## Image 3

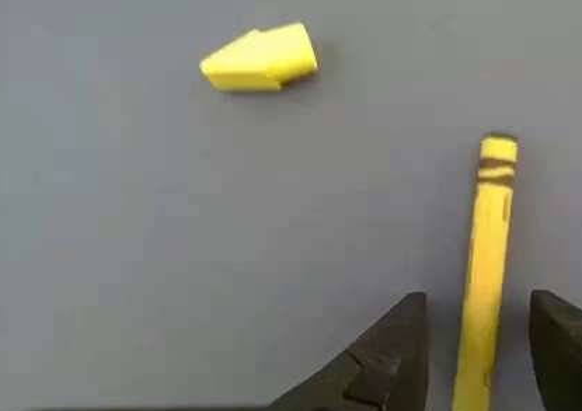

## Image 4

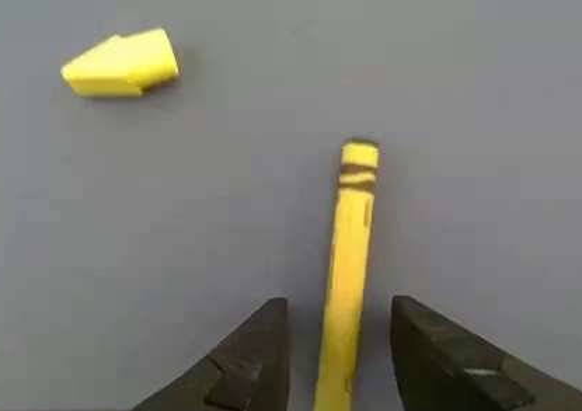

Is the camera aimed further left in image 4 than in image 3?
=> no
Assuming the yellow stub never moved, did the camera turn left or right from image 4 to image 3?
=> left
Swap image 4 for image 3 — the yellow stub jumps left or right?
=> right
